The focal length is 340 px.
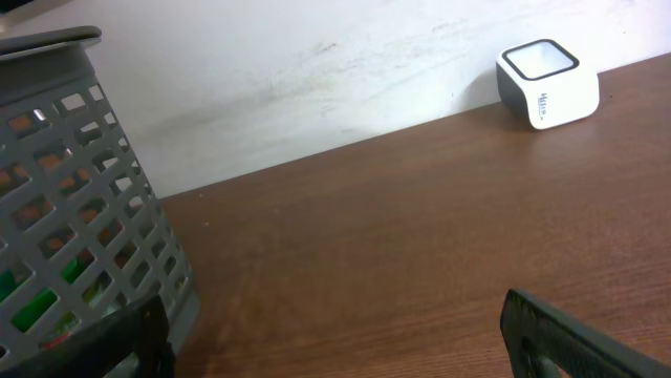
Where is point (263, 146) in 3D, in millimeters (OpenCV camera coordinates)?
(-136, -81, 639)

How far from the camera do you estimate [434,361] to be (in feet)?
0.80

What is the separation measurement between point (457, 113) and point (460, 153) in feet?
0.47

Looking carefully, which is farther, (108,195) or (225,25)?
(225,25)

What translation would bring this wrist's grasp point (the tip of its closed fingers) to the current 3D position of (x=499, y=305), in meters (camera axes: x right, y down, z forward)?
(0.128, 0.056, 0.168)

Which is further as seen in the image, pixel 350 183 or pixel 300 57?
pixel 300 57

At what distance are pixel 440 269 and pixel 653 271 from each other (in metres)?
0.15

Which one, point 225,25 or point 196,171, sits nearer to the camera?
point 225,25

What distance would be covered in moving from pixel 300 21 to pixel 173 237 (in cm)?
37.4

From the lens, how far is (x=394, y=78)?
1.852 ft

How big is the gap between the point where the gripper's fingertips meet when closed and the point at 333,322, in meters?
0.22

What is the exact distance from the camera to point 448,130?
21.35 inches

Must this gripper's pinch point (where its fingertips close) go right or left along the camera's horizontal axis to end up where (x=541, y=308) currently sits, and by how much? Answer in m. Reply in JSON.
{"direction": "right", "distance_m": 0.050}

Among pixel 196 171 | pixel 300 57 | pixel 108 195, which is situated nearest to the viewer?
pixel 108 195

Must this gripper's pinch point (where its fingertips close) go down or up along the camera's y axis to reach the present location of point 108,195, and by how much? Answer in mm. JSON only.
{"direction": "up", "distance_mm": 29}

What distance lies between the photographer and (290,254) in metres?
0.40

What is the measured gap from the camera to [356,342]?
27.7cm

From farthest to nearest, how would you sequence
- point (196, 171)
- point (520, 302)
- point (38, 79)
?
point (196, 171)
point (38, 79)
point (520, 302)

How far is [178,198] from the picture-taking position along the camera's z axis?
676mm

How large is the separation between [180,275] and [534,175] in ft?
1.32

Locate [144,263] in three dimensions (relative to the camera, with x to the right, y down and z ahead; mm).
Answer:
(-180, 68, 317)

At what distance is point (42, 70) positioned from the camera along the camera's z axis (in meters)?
0.25

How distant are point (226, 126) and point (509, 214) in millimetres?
488

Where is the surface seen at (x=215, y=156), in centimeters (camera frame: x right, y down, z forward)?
(-23.3, -6.3, 65.4)

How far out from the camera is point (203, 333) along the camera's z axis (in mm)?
340

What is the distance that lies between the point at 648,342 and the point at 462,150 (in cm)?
30.6

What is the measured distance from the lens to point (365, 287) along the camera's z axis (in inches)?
12.78
